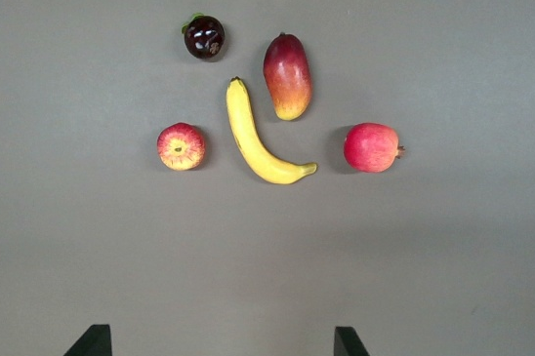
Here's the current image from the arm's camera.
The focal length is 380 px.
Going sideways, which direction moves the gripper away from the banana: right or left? left
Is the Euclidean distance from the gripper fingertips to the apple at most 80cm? yes
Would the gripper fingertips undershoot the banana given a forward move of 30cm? yes
